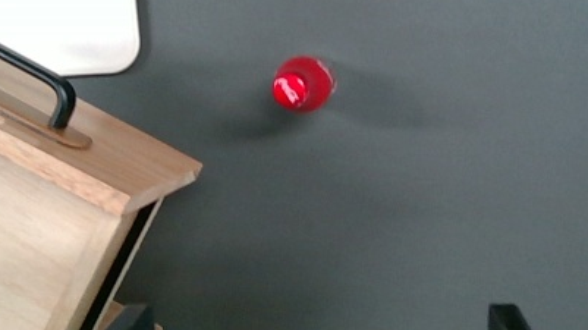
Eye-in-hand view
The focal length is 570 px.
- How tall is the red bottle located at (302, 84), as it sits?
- Roughly 19.4 centimetres
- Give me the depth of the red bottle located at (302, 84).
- Roughly 44.0 centimetres
